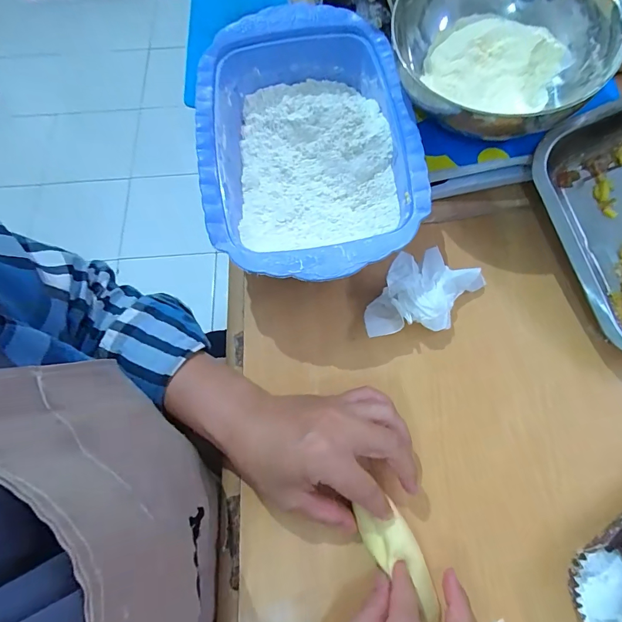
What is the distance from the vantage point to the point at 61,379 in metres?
0.221

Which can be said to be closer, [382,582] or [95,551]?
[95,551]

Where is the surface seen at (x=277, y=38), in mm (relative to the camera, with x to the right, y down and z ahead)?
(-29, -256, 357)

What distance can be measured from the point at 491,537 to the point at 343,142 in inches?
13.34

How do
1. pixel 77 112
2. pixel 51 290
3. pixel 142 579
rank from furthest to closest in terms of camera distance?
pixel 77 112
pixel 51 290
pixel 142 579

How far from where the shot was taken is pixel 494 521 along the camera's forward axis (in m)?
0.274

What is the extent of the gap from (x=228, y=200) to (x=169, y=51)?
151.1 cm

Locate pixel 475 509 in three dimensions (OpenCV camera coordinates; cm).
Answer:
(12.4, 14.8, 27.9)

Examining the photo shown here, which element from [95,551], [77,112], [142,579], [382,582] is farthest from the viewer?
[77,112]

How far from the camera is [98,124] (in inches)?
57.68

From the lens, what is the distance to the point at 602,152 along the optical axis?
0.302 meters

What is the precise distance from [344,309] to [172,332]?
141 mm

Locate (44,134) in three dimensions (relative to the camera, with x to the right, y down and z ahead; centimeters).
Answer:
(-95.0, -64.2, 148.2)

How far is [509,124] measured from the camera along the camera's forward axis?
0.268m

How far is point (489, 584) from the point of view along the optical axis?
0.261 meters

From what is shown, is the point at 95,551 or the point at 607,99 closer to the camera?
the point at 95,551

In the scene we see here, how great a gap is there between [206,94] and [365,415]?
0.973 feet

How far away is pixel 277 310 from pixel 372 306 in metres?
0.085

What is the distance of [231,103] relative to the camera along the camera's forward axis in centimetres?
37.1

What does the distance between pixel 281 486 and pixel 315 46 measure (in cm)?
38.6

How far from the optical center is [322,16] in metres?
0.350

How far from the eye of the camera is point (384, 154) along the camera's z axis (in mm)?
329

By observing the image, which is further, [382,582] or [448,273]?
[448,273]
